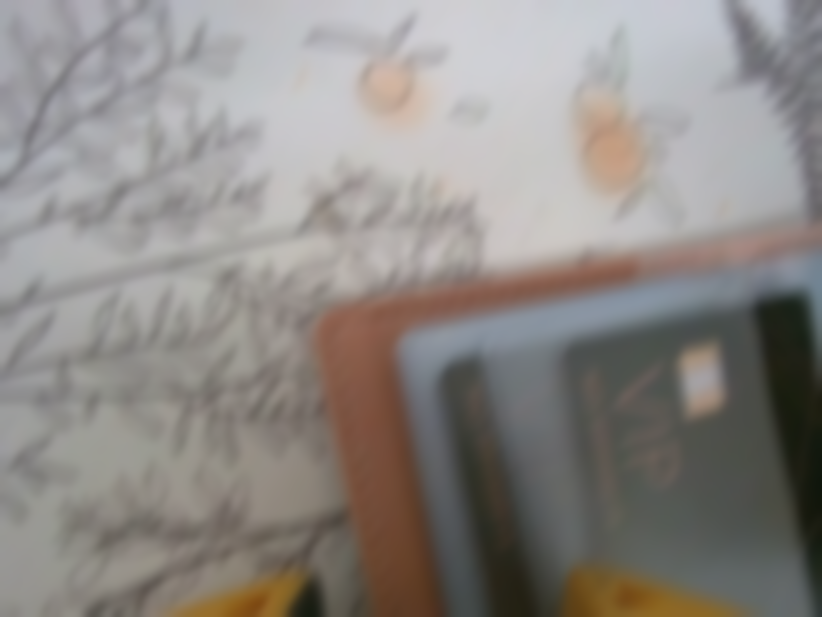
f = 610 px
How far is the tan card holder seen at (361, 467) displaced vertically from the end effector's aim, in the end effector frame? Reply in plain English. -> Roughly 1.7 centimeters up.
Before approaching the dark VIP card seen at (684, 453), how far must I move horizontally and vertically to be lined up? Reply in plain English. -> Translate 4.1 centimeters right and 1.6 centimeters up.
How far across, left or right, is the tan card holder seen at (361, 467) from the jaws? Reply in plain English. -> My estimate is 1.3 centimeters left.
